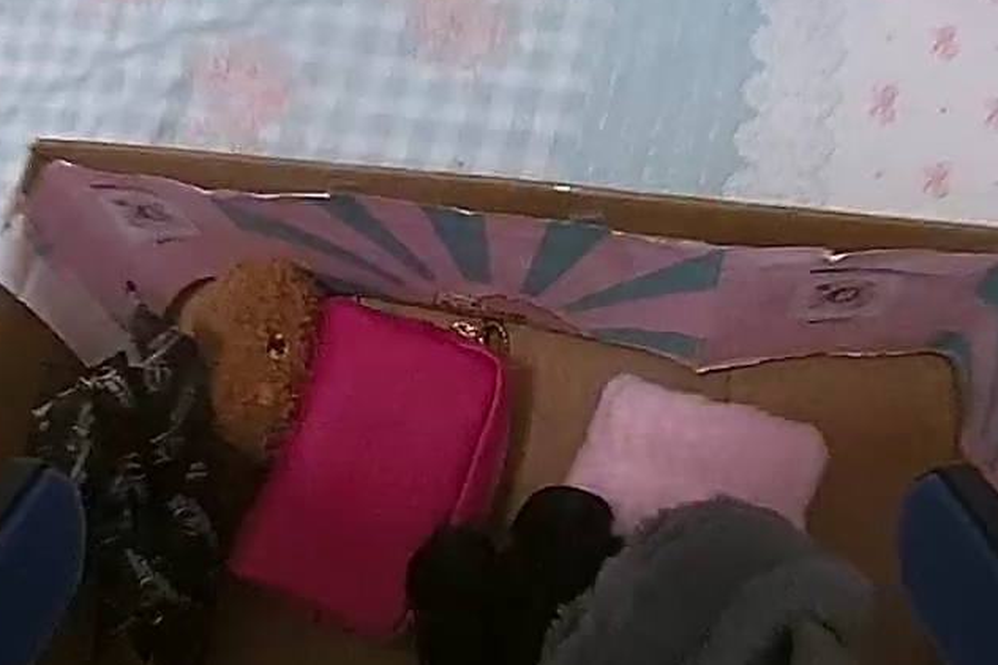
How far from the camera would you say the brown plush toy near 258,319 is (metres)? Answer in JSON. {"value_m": 0.304}
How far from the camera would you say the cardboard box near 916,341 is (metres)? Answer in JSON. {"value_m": 0.289}
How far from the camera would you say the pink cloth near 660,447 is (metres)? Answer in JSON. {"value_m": 0.287}
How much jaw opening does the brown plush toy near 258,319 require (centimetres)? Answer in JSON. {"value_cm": 3.6}
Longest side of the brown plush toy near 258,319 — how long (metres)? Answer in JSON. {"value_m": 0.060}
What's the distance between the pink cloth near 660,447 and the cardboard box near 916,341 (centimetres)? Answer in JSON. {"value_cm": 9.1}
